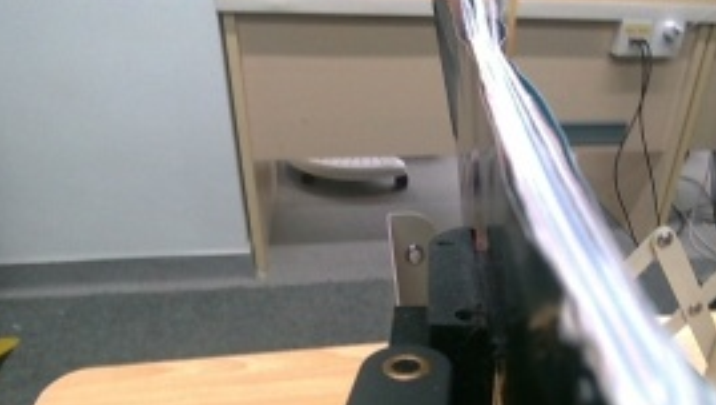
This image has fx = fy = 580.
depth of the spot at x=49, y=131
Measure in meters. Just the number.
1.44
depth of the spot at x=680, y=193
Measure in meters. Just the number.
1.84
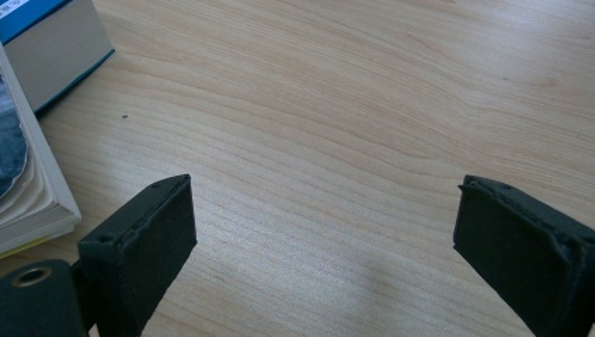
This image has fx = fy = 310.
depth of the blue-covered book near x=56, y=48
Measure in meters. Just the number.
0.15
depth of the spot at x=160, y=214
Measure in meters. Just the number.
0.07
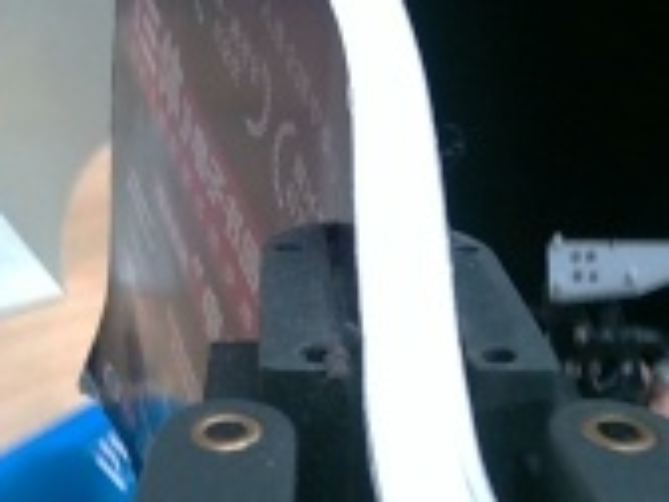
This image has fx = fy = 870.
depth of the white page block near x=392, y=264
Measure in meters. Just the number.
0.09
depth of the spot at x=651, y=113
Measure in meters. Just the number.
1.23
